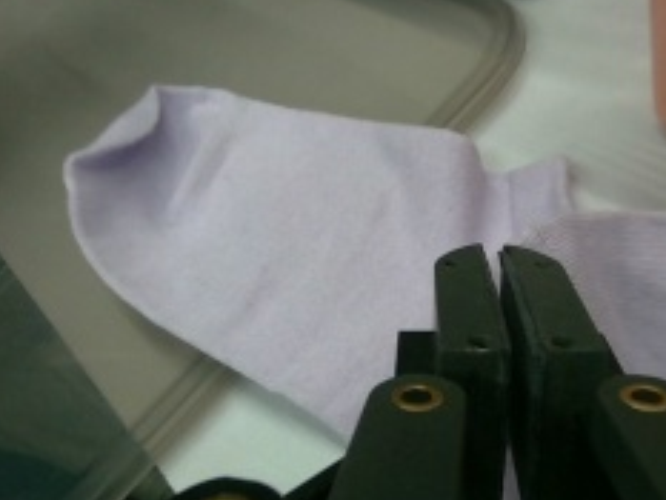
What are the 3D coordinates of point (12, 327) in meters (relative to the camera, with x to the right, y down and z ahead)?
(-0.099, 0.024, 0.213)

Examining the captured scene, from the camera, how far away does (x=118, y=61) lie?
11.17 inches

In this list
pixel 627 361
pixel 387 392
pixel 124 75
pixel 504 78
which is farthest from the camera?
pixel 124 75

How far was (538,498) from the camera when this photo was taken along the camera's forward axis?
75mm

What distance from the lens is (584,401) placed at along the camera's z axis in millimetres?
72

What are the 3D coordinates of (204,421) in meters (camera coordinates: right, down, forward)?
(-0.032, 0.044, 0.167)

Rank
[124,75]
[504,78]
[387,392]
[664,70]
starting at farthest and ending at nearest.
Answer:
1. [124,75]
2. [504,78]
3. [664,70]
4. [387,392]

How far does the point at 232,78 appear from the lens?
0.246 m

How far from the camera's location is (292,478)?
145 millimetres

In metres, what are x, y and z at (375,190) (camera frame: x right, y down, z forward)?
(0.012, -0.016, 0.171)

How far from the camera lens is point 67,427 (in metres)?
0.182

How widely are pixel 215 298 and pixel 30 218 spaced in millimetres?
105

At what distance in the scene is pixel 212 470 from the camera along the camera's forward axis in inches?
6.23

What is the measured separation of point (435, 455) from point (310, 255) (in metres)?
0.112

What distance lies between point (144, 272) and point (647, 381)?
153mm

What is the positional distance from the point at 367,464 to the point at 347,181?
4.90 inches

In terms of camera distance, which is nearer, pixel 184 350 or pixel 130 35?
pixel 184 350

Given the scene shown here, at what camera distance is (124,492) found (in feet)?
0.538

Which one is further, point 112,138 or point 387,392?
point 112,138

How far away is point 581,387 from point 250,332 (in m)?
0.105

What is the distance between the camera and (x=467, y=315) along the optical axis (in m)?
0.085

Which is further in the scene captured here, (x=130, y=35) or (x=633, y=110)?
(x=130, y=35)

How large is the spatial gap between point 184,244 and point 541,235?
0.110 m
